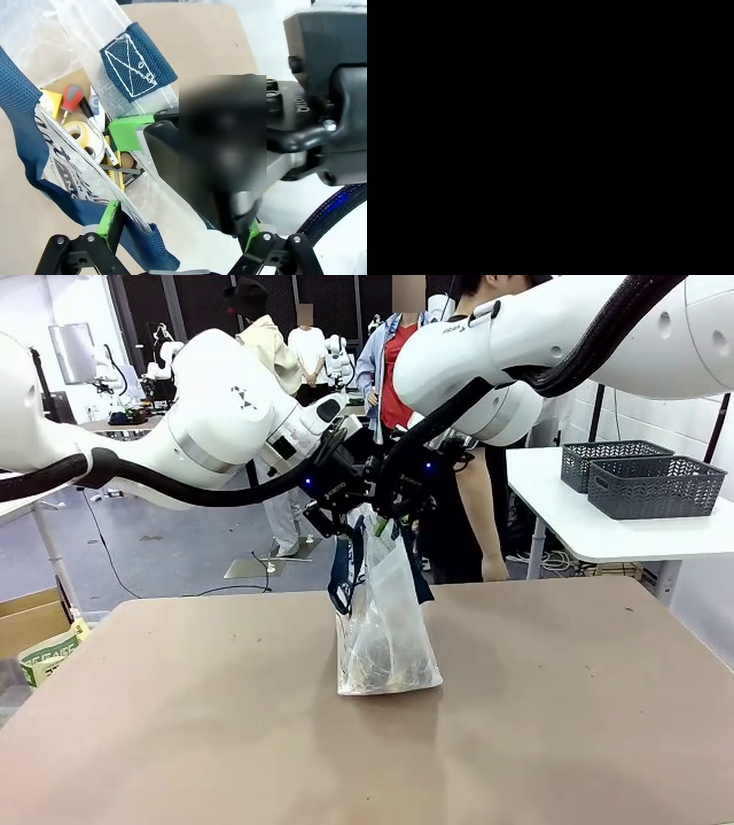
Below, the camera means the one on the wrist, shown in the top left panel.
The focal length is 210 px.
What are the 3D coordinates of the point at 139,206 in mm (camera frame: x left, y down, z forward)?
(90, 134, 403)

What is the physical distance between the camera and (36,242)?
283mm

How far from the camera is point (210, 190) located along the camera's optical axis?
6.9 cm

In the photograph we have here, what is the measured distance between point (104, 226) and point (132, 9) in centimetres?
42.5

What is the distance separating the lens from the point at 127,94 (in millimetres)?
116

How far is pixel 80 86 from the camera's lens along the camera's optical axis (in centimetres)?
33.0

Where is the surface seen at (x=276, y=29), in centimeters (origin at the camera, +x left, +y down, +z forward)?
(-35.4, -42.5, 66.2)

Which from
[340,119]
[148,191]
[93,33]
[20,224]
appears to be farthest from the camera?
[148,191]

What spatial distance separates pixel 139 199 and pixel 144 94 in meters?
0.330

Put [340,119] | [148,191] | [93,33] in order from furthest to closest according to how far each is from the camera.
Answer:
[148,191], [93,33], [340,119]

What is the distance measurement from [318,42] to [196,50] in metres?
0.445

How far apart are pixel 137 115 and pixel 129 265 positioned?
400mm

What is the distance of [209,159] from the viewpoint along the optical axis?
69 mm

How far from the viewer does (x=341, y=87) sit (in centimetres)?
6.0

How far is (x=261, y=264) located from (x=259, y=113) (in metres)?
0.070

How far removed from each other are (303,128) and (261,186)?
0.092ft

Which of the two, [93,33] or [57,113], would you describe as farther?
[57,113]

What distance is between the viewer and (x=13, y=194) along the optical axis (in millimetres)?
264

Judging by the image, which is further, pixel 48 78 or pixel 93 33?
pixel 48 78

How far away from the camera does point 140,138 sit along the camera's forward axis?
114mm

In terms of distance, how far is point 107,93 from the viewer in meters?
0.122

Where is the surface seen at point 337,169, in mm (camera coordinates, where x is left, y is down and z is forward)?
(-68, 13, 74)
